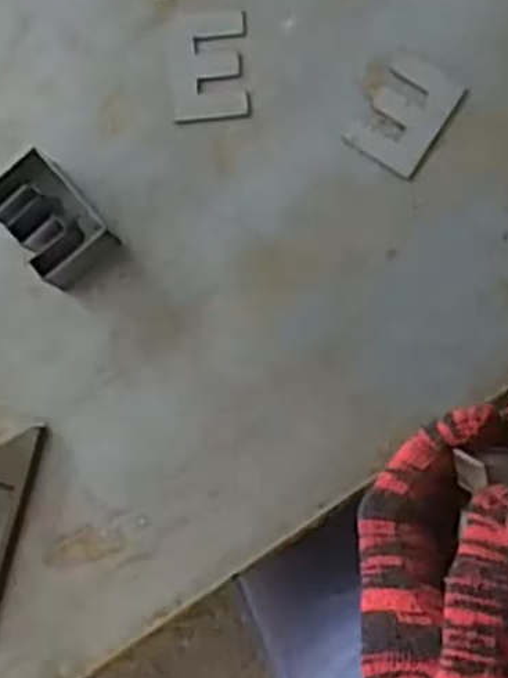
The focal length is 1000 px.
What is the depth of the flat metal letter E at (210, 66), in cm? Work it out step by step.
Endpoints: (209, 11), (209, 121)
Real size: about 5.4 cm
Size in the image = 121 - 11 = 110 px
Distance = focal length * real size / size in the image = 1000 * 5.4 / 110 = 49.1 cm
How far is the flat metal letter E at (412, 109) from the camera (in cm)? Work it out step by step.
Endpoints: (431, 63), (370, 159)
Real size: about 5.5 cm
Size in the image = sqrt((431 - 370)^2 + (159 - 63)^2) = 114 px
Distance = focal length * real size / size in the image = 1000 * 5.5 / 114 = 48.2 cm
